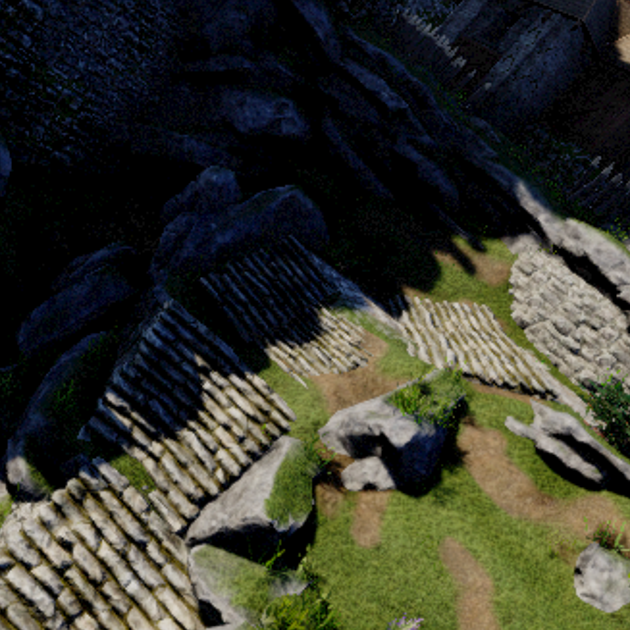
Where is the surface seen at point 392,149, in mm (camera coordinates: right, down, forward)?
(2687, -6129, 22635)

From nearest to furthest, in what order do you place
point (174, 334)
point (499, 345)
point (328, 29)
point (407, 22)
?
point (174, 334) → point (499, 345) → point (328, 29) → point (407, 22)

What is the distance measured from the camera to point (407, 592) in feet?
40.9

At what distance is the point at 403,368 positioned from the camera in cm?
1659

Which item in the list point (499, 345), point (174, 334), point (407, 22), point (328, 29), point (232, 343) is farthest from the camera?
point (407, 22)

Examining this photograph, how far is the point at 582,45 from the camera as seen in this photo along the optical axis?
91.5 feet

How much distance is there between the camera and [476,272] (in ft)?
75.1

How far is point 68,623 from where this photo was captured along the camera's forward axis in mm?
10139

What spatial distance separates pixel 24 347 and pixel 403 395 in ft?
32.2

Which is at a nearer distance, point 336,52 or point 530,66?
point 336,52

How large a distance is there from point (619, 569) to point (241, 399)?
7.92 meters

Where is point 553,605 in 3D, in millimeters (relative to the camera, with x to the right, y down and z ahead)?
(4190, 5191, 12866)

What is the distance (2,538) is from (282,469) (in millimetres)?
5307

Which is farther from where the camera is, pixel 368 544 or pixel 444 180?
pixel 444 180

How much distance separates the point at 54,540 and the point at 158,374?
12.9ft

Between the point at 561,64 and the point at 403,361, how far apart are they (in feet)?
62.9

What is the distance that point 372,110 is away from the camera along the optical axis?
72.1 ft

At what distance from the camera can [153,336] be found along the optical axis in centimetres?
1369

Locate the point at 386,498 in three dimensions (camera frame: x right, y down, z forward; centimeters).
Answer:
(135, 373, 1388)

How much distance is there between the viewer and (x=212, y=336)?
48.7ft

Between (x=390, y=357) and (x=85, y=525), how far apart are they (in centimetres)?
875

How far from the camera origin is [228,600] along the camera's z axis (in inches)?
421
